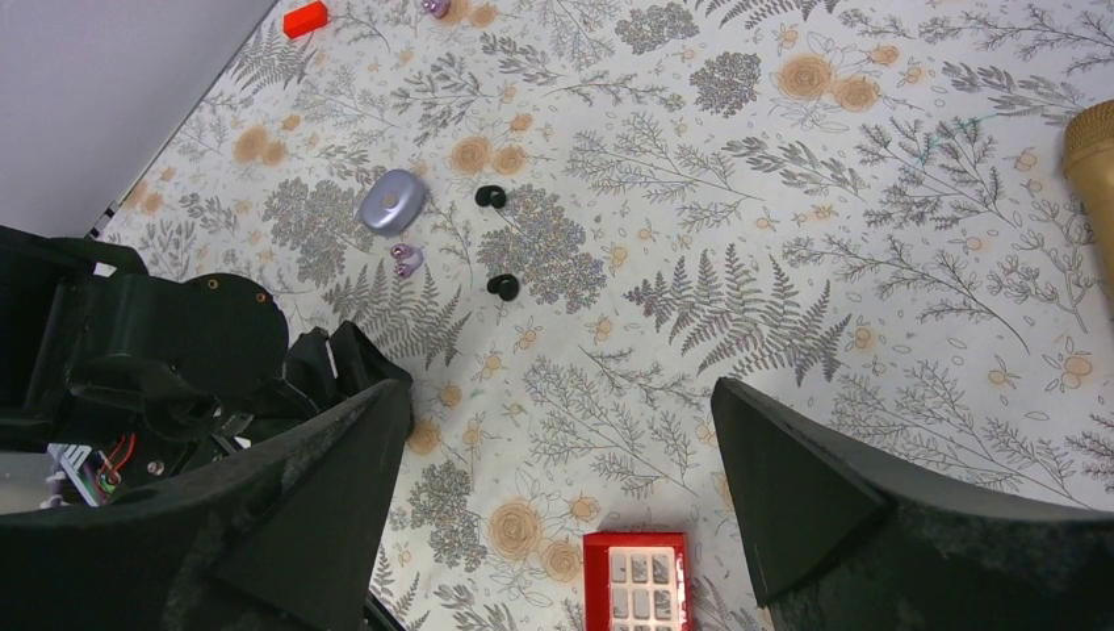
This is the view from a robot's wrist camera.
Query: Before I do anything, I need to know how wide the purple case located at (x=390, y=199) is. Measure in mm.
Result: It's about 48 mm across.
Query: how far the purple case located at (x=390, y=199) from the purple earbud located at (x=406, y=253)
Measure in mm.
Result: 49 mm
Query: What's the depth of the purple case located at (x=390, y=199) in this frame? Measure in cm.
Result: The camera is 50.2 cm from the purple case located at (x=390, y=199).
